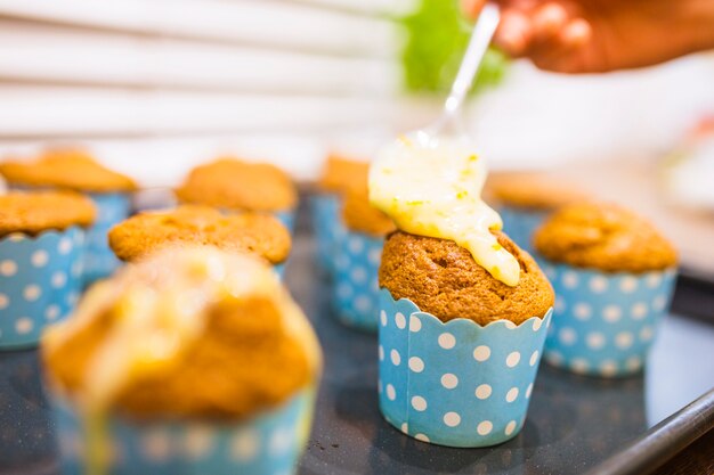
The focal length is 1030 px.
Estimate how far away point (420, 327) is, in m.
0.341
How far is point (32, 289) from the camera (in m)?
0.390
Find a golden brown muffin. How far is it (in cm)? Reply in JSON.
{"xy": [205, 349], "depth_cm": 25.4}
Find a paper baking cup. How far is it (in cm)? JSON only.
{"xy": [455, 374], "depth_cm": 34.0}
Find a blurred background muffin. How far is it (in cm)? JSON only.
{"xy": [200, 232], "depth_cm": 36.4}
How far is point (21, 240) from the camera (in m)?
0.378
